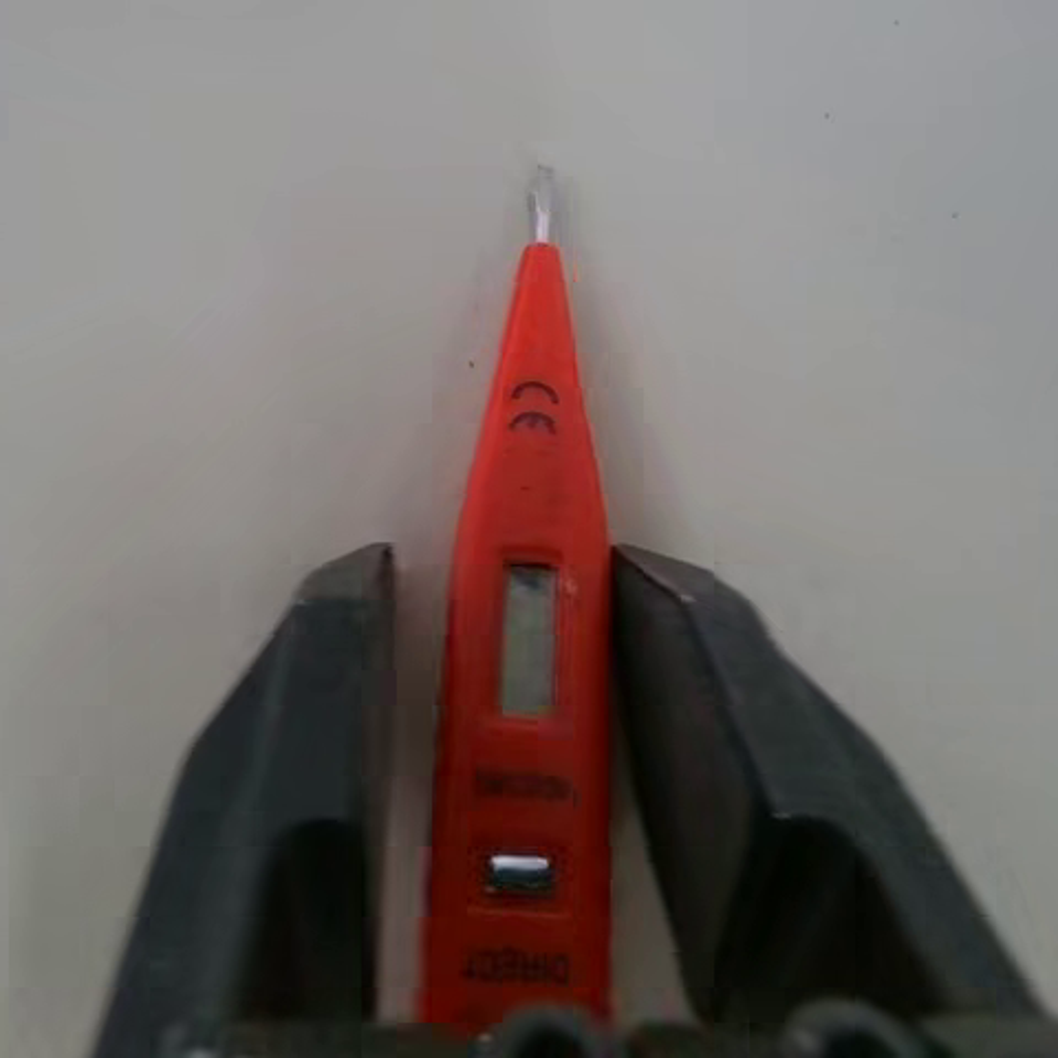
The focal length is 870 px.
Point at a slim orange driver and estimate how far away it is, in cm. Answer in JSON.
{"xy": [525, 660], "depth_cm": 8.7}
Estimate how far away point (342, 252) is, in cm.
11.1
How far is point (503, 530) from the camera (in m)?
0.095
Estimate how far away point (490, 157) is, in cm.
11.9
